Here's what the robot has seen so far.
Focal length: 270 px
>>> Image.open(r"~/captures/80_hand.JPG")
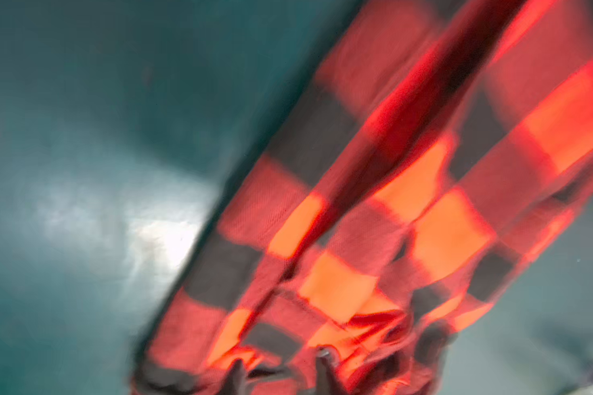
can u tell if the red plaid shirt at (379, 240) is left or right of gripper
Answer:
Right.
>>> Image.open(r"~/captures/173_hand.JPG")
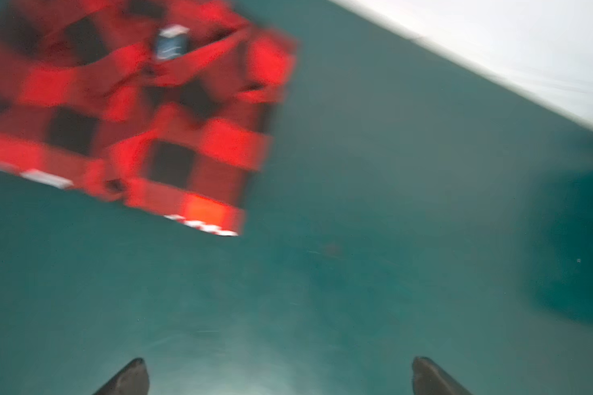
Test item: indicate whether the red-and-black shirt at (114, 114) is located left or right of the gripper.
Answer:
Left.
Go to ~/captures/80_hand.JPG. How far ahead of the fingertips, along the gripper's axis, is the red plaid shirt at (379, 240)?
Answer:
About 0.066 metres.
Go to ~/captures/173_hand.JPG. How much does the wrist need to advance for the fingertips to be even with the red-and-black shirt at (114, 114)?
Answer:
About 0.185 metres.
